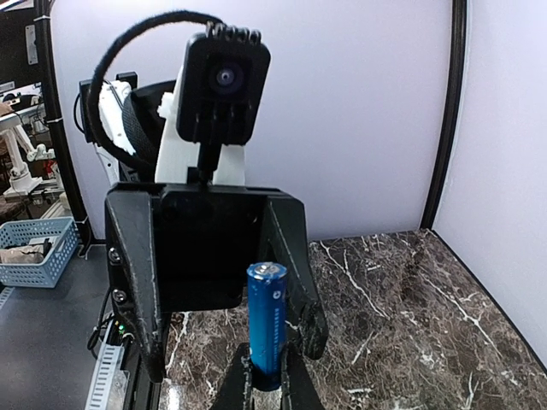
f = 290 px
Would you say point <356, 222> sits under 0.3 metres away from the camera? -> No
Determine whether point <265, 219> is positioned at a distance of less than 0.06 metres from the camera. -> No
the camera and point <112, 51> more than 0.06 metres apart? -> Yes
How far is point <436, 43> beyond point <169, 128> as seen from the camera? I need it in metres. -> 0.444
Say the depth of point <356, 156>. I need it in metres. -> 0.718
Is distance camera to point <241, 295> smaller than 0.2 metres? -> Yes
